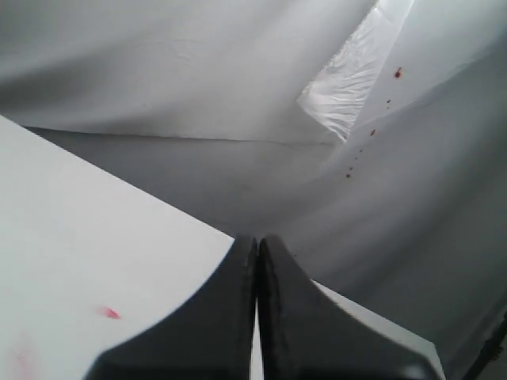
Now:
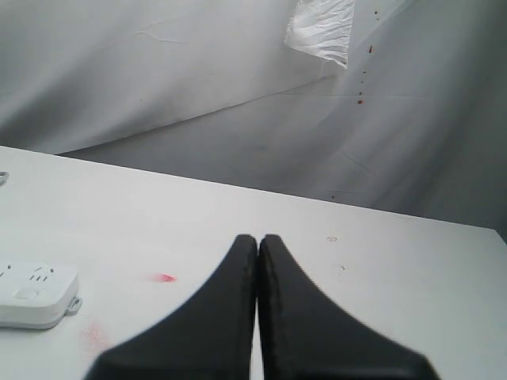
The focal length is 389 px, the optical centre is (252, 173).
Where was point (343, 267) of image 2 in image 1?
hidden
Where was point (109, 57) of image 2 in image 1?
[126, 56]
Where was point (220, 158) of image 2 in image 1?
[201, 184]
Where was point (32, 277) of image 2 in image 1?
out of view
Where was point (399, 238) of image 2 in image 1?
hidden
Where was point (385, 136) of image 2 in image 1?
[361, 215]
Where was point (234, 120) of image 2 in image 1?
[226, 154]
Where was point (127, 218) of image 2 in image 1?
[92, 231]
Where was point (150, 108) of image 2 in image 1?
[150, 115]
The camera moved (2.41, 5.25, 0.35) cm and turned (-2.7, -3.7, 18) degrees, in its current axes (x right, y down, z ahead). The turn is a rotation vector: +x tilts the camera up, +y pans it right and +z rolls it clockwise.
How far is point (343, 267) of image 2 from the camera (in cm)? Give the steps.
Match in image 1: hidden, so can't triangulate
Depth ≈ 53.2 cm
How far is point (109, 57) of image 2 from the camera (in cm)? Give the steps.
Match in image 1: (126, 56)
Lens distortion: small
With the camera's turn undone = (126, 56) rotated by (2.7, 3.7, -18) degrees = (119, 79)
Shift in y = 79 - 57 = 22 px
Pixels from centre = 79 - 173 = -94 px
Depth = (focal length * move down - pixels from centre * move ahead) / shift = (389 * 5.25 - (-94) * 0.35) / 22 = (2042.25 - (-32.9)) / 22 = 2075.15 / 22 = 94.3 cm
